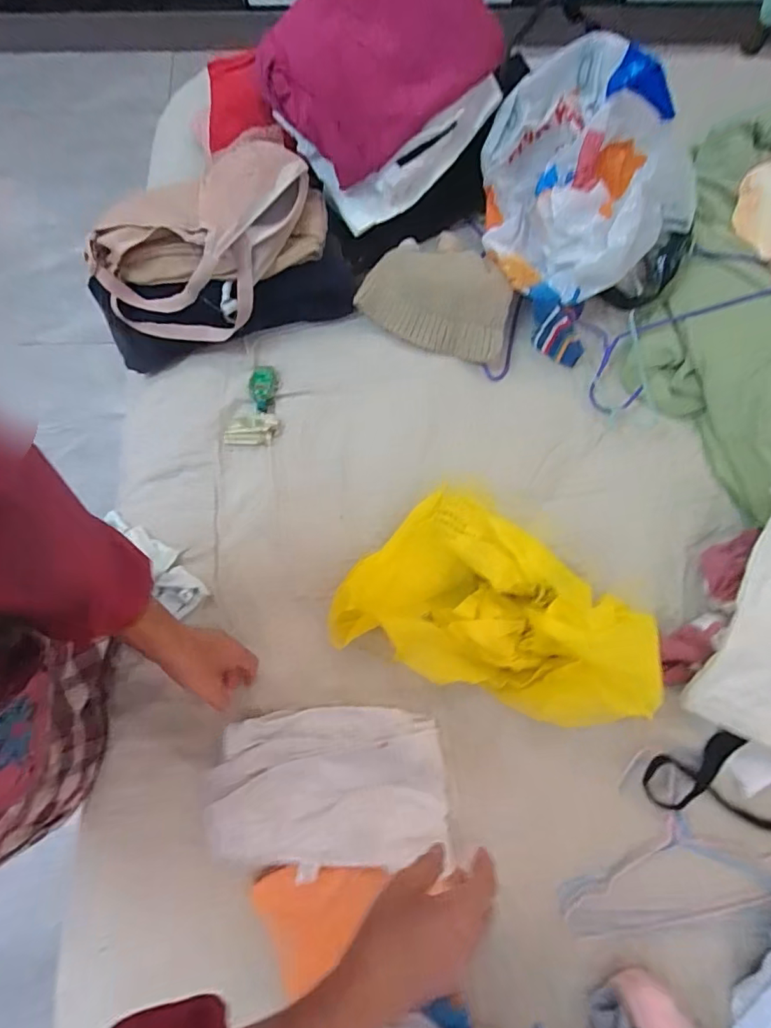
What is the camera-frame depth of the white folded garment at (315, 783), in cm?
52.8
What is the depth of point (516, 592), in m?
0.450
